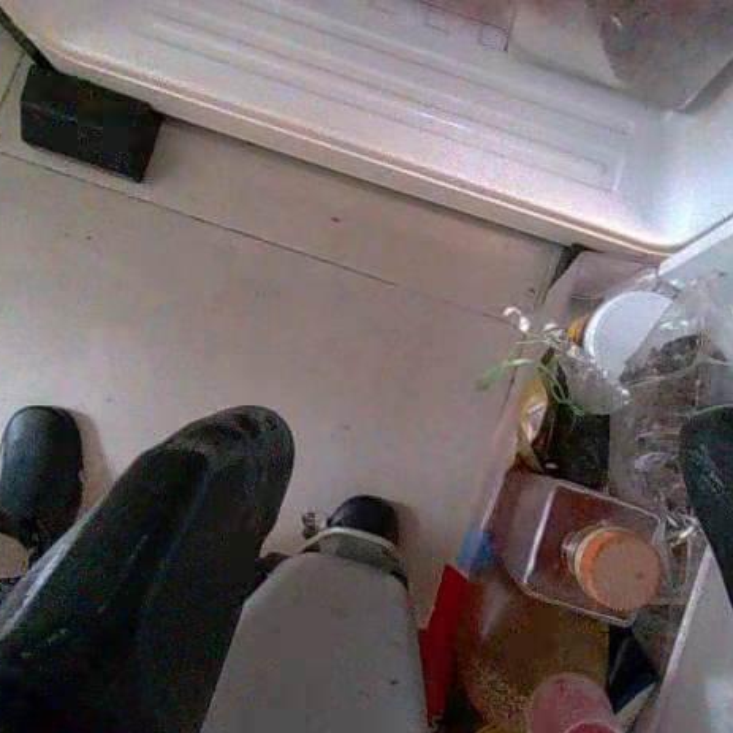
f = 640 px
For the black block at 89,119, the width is 0.072 m.
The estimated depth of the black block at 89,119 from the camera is 0.587 m.
